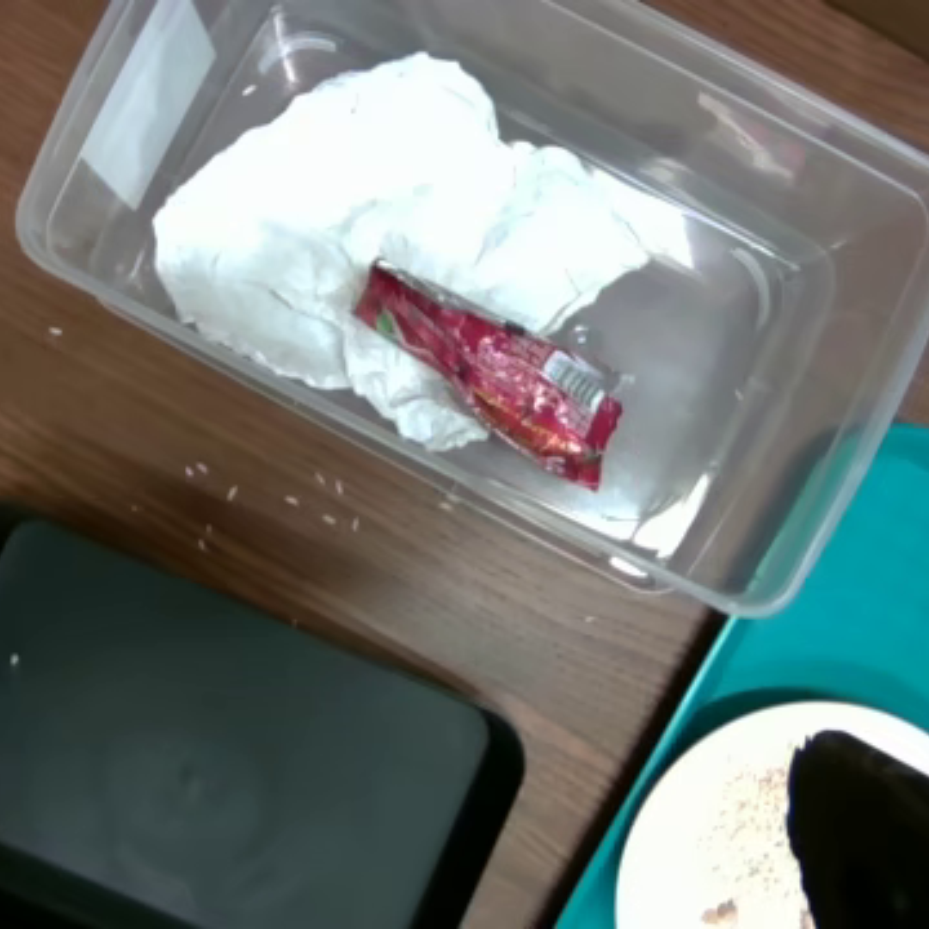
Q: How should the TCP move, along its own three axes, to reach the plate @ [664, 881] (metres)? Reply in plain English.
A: For the jaws to reach the plate, they need to travel 0.125 meters right, 0.275 meters down and 0.196 meters forward.
